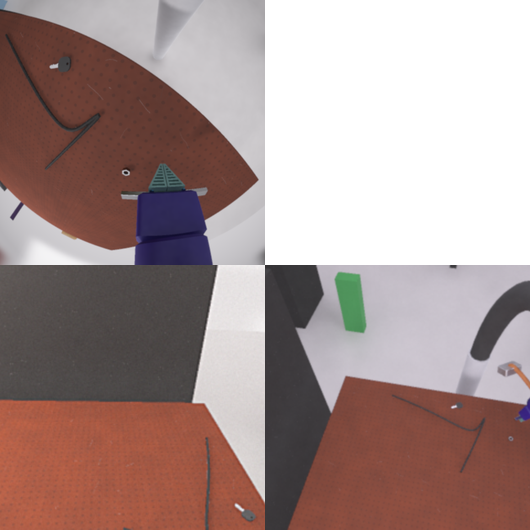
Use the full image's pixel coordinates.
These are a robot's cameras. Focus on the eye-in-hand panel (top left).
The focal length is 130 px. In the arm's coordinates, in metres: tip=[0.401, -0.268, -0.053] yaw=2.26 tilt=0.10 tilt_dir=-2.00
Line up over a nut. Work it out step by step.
Nut: at (125, 172)
Spot straight below the gripper: (160, 154)
Error right in the image ≈ -0.059 m
Error up in the image ≈ -0.040 m
Image right, in the arm's axes = (cos(yaw), sin(yaw)) = (cos(2.26), sin(2.26)) = (-0.636, 0.772)
Image up, in the arm's axes = (-sin(yaw), cos(yaw)) = (-0.772, -0.636)
Move = error right * image right + error up * image up = -0.059 * (-0.636, 0.772) + (-0.040) * (-0.772, -0.636) = (0.068, -0.020) m
Target = tip + move = (0.401, -0.268) + (0.068, -0.020) = (0.469, -0.288) m
Length of the move = sqrt(0.068^2 + (-0.020)^2) = 0.071 m
Lined up to begin with (within 0.02 m)? 0.071 >= 0.02, so no
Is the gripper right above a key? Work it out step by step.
Key: at (63, 64)
Spot straight below the gripper: (160, 154)
Error right in the image ≈ -0.144 m
Error up in the image ≈ 0.145 m
Image right, in the arm's axes = (cos(yaw), sin(yaw)) = (cos(2.26), sin(2.26)) = (-0.636, 0.772)
Image up, in the arm's axes = (-sin(yaw), cos(yaw)) = (-0.772, -0.636)
Move = error right * image right + error up * image up = -0.144 * (-0.636, 0.772) + 0.145 * (-0.772, -0.636) = (-0.020, -0.203) m
Target = tip + move = (0.401, -0.268) + (-0.020, -0.203) = (0.381, -0.471) m
Length of the move = sqrt((-0.020)^2 + (-0.203)^2) = 0.204 m
Lined up (within 0.02 m)? 0.204 >= 0.02, so no
